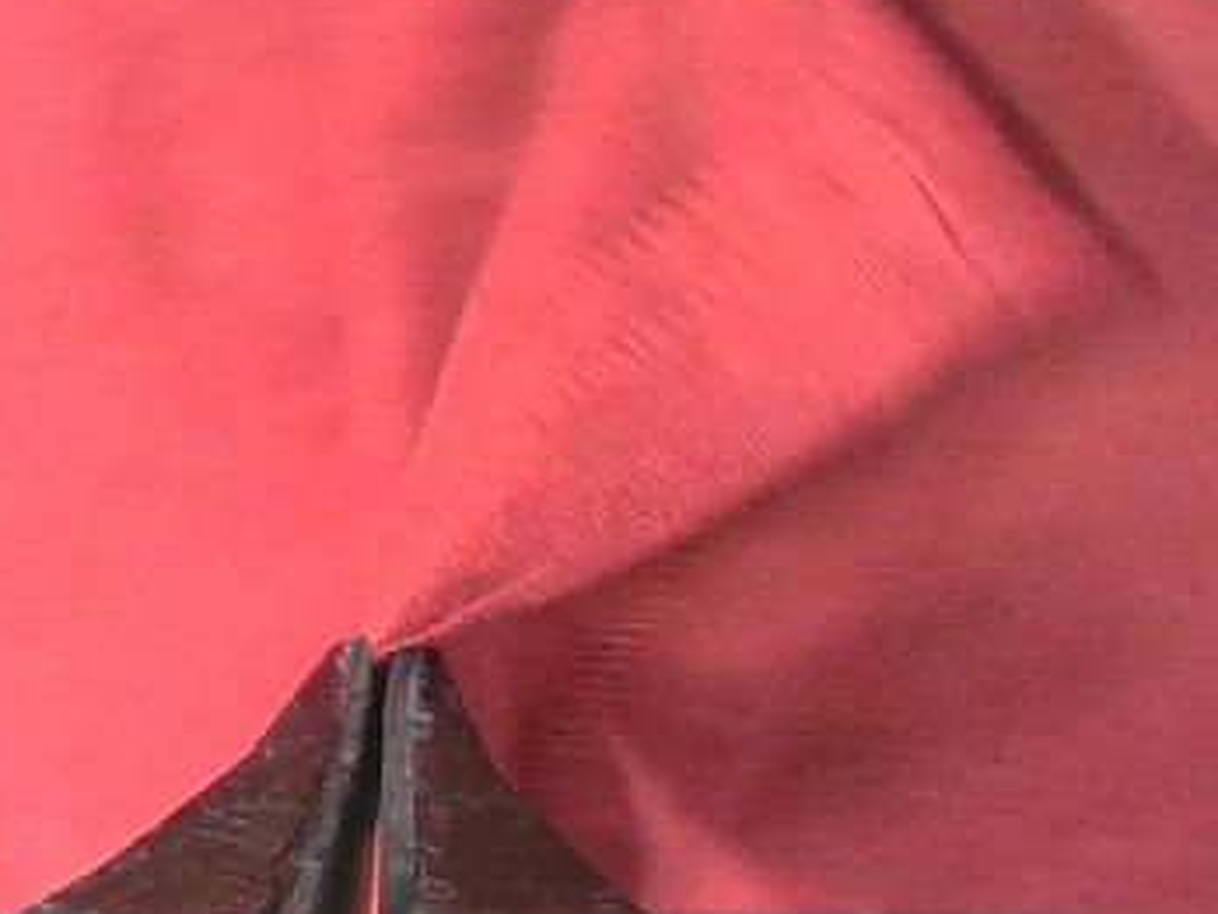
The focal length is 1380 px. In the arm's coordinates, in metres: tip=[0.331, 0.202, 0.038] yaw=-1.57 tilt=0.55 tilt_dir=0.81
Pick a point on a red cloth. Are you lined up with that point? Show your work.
Red cloth: at (799, 215)
Where the gripper would land: (424, 626)
Offset right in the picture ≈ 0.036 m
Offset up in the picture ≈ 0.052 m
Picture right, in the arm's axes = (cos(yaw), sin(yaw)) = (cos(-1.57), sin(-1.57)) = (0.001, -1.000)
Picture up, in the arm's axes = (-sin(yaw), cos(yaw)) = (1.000, 0.001)
Move = offset right × picture right + offset up × picture up = 0.036 × (0.001, -1.000) + 0.052 × (1.000, 0.001) = (0.052, -0.036) m
Goal = tip + move = (0.331, 0.202) + (0.052, -0.036) = (0.383, 0.166) m
Length of the move = √(0.052² + (-0.036)²) = 0.063 m
Lined up (within 0.02 m)? 0.063 ≥ 0.02, so no
